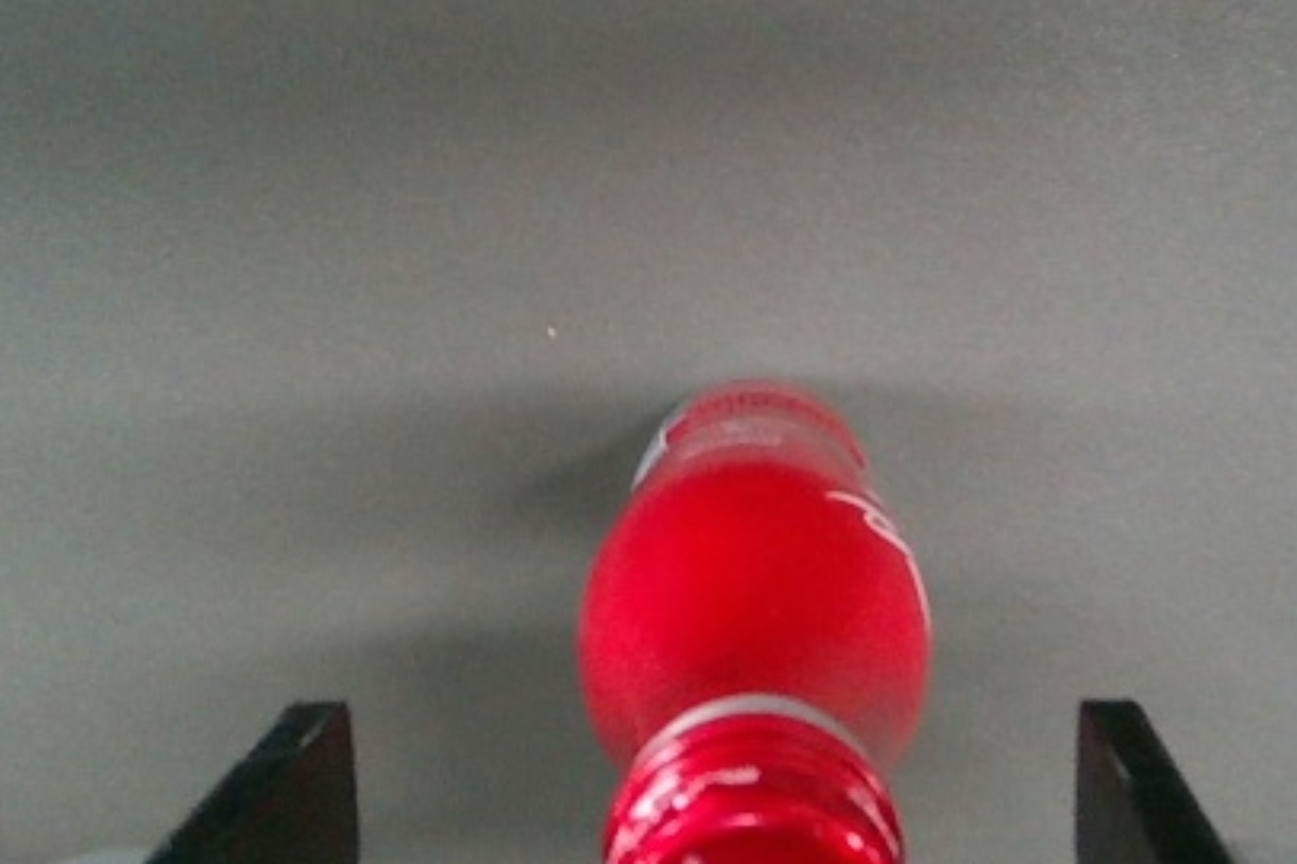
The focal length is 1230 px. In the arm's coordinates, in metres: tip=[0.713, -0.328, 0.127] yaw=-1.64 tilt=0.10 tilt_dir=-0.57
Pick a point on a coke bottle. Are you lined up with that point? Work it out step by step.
Coke bottle: at (750, 667)
Spot straight below the gripper: (702, 722)
Offset right in the picture: about 0.006 m
Offset up in the picture: about 0.009 m
Picture right, in the arm's axes = (cos(yaw), sin(yaw)) = (cos(-1.64), sin(-1.64)) = (-0.069, -0.998)
Picture up, in the arm's axes = (-sin(yaw), cos(yaw)) = (0.998, -0.069)
Move = offset right * picture right + offset up * picture up = 0.006 * (-0.069, -0.998) + 0.009 * (0.998, -0.069) = (0.009, -0.007) m
Target = tip + move = (0.713, -0.328) + (0.009, -0.007) = (0.722, -0.335) m
Length of the move = sqrt(0.009^2 + (-0.007)^2) = 0.011 m
Lined up (within 0.02 m)? 0.011 < 0.02, so yes
